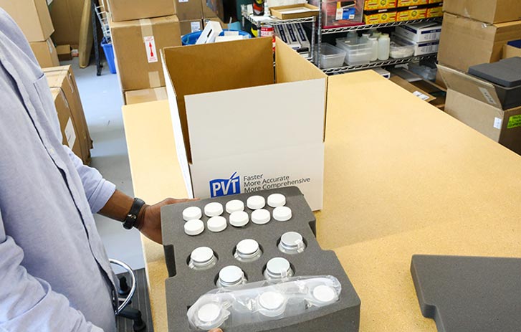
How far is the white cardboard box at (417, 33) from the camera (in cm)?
316.8
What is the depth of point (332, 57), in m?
3.123
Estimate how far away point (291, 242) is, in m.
0.731
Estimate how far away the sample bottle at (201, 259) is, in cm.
70.8
